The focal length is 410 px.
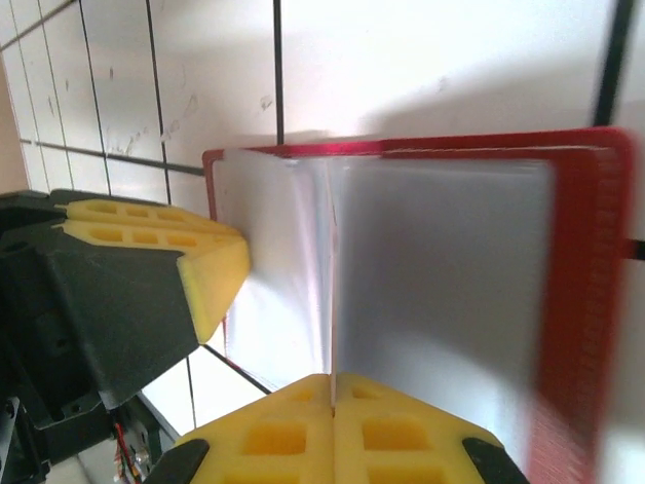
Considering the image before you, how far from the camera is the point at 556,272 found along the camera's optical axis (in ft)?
0.286

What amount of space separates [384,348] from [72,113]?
1.063 ft

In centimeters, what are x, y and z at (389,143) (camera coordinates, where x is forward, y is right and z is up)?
(11.5, 1.9, 2.8)

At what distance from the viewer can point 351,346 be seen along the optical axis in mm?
139

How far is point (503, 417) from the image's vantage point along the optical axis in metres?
0.100

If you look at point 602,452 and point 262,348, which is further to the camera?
point 262,348

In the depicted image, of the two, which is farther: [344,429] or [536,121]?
[536,121]

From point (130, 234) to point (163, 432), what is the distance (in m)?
0.259

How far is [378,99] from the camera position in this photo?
11.5cm

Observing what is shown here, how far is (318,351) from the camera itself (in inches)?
6.08

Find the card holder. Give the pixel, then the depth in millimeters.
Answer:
[581,305], 85 millimeters

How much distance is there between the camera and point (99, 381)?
0.409ft

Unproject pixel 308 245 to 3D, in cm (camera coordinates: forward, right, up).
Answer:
(14.6, -0.5, -0.1)

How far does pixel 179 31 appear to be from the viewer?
183 millimetres

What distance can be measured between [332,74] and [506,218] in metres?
0.069

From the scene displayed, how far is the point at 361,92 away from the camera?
0.118 m

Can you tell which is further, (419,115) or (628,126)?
(419,115)
